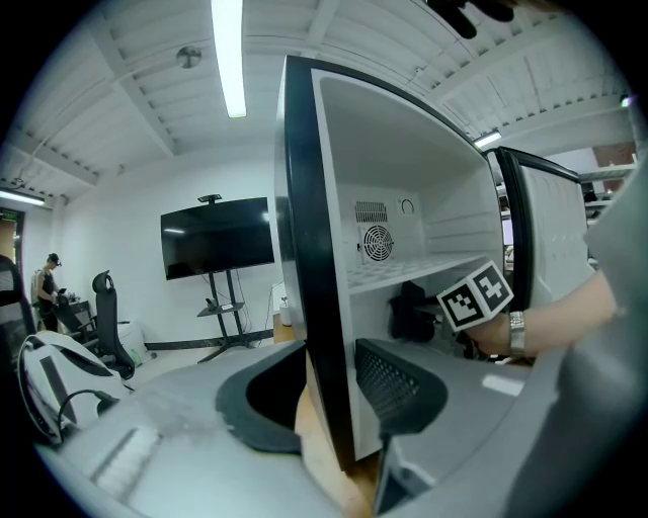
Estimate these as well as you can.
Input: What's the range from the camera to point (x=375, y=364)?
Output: 0.07 m.
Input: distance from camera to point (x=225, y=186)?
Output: 1.69 m.
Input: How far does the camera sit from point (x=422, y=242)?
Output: 0.39 m.
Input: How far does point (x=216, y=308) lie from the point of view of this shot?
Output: 1.37 m.
